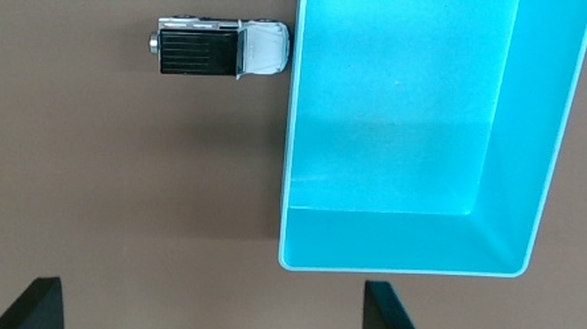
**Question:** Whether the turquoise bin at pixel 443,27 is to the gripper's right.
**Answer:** yes

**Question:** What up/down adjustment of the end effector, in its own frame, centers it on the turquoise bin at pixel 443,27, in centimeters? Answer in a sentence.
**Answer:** Moving 10.0 centimeters up aligns it.

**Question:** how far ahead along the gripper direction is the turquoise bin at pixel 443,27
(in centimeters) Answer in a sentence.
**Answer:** The turquoise bin at pixel 443,27 is 36.2 centimeters ahead.

